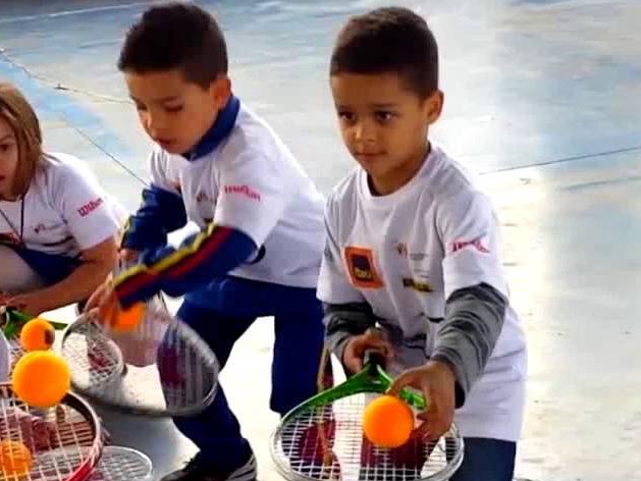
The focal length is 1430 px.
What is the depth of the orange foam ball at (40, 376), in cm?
260.5
